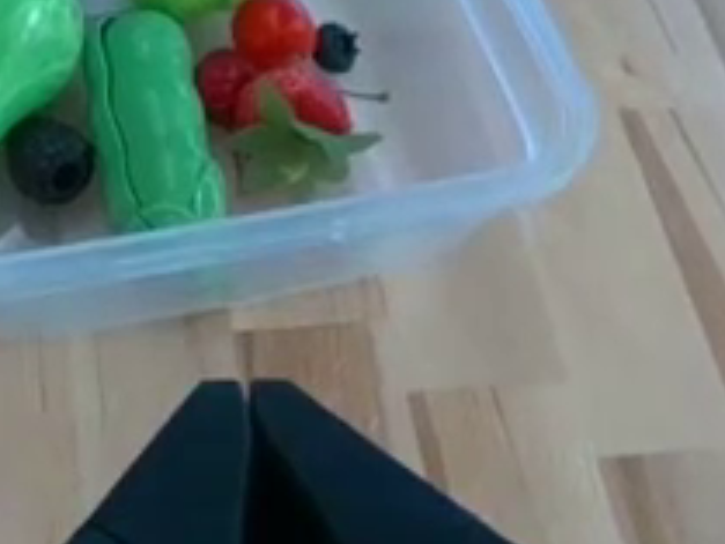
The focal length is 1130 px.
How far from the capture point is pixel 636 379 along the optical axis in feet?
1.093

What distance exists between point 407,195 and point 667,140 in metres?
0.143

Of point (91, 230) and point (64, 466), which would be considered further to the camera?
point (91, 230)

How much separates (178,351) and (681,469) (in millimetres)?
138

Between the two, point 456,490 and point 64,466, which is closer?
point 64,466

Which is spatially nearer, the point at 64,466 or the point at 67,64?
the point at 64,466

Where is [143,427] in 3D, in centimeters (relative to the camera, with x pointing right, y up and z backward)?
(-5.7, -4.0, -28.8)

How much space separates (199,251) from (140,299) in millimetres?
47

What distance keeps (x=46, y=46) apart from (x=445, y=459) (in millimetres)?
153

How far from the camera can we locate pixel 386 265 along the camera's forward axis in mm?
319

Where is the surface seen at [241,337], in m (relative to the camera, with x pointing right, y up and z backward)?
(-0.034, -0.018, -0.308)

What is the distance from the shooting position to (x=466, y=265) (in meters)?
0.338

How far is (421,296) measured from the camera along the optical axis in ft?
1.079

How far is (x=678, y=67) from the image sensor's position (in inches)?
15.67

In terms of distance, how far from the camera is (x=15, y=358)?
28.7 cm

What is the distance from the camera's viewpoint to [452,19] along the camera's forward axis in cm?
31.7

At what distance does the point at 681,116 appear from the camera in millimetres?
387
